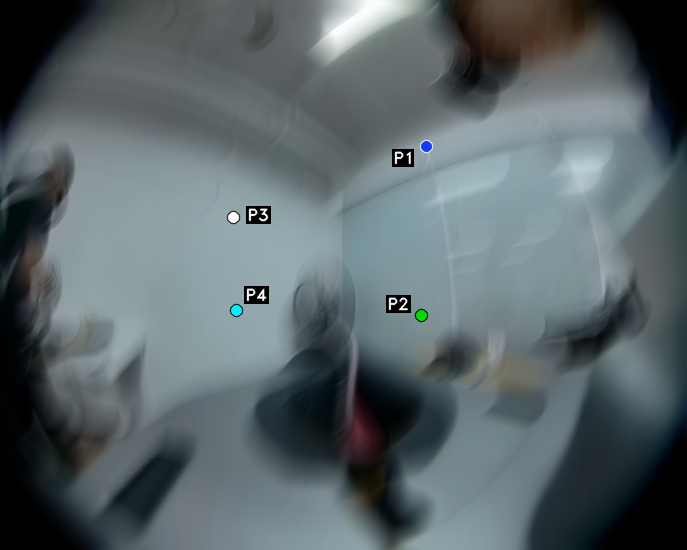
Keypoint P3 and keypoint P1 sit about 188.4 cm from each other.
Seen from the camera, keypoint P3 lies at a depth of 121.0 cm.
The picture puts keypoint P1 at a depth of 118.8 cm.
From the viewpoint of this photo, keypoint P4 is 114.9 cm away.
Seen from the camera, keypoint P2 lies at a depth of 113.2 cm.
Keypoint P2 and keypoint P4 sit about 144.1 cm from each other.
